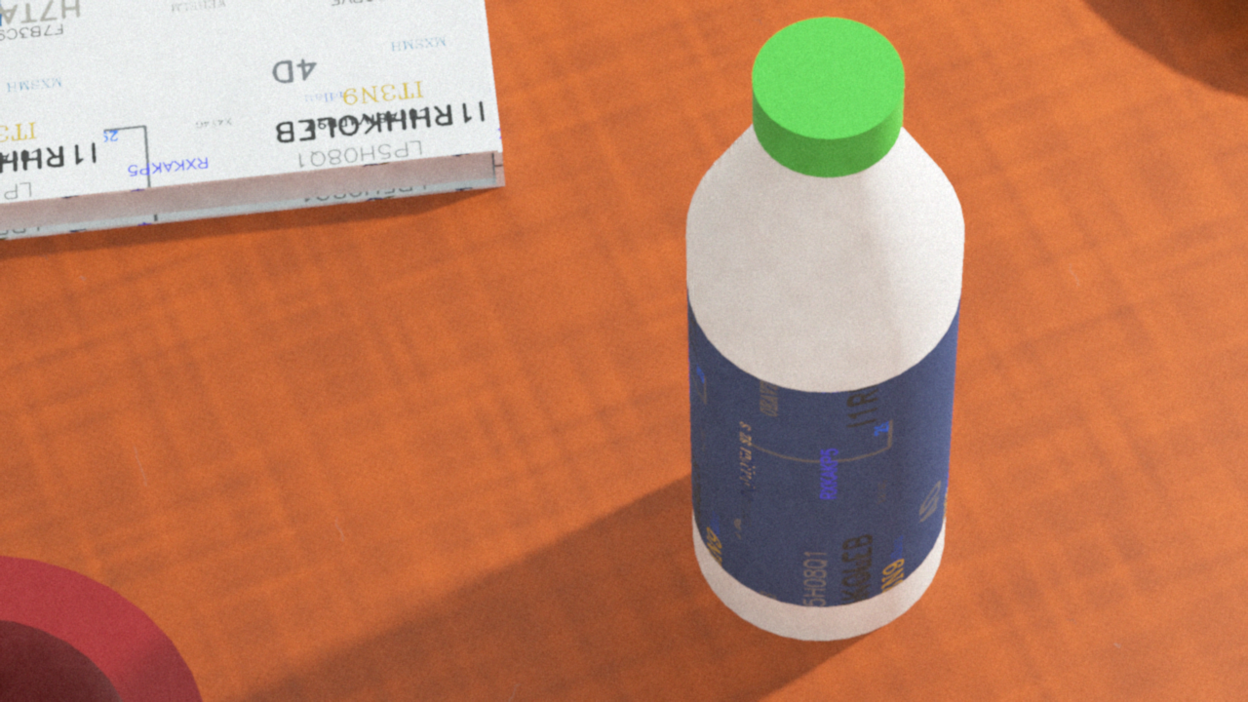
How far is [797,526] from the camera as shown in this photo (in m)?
0.963

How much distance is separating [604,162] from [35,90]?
0.454 ft

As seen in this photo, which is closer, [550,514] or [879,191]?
[879,191]

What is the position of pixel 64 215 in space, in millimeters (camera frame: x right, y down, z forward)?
(-134, -32, 1068)

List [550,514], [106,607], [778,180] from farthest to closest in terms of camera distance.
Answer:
[550,514], [106,607], [778,180]

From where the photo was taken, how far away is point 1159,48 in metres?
1.093

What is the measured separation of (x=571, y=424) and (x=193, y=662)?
10.5 centimetres

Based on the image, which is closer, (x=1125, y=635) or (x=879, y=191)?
(x=879, y=191)

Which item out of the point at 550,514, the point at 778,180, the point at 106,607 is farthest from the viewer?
the point at 550,514

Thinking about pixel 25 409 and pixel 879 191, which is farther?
pixel 25 409

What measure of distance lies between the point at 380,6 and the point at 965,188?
150 millimetres

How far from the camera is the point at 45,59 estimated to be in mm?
1081

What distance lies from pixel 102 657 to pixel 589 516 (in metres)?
0.129

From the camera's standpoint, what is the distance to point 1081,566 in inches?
39.84

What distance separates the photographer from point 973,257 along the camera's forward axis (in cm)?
106.0

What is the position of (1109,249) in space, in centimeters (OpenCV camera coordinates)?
(11.6, -2.4, 106.0)

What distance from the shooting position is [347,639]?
1006mm

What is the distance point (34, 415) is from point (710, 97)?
183 mm

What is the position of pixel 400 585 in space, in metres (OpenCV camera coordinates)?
(-0.051, 0.053, 1.014)

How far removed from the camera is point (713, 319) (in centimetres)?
91.7

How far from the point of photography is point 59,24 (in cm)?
108.7

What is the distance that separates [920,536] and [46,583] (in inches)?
7.56

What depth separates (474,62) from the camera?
107.7 cm
